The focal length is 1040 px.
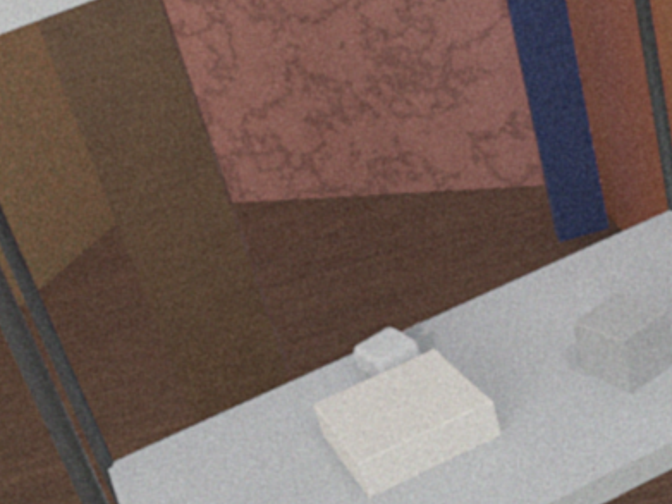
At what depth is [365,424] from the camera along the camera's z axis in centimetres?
53.1

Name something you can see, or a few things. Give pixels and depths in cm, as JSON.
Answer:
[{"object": "box", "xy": [406, 422], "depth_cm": 52.4}, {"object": "plug", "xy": [390, 350], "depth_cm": 59.5}]

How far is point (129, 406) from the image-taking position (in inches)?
100.72

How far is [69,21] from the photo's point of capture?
155.9cm

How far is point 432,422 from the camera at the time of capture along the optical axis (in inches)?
20.41

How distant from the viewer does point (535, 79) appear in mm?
2519

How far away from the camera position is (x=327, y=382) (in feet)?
2.015
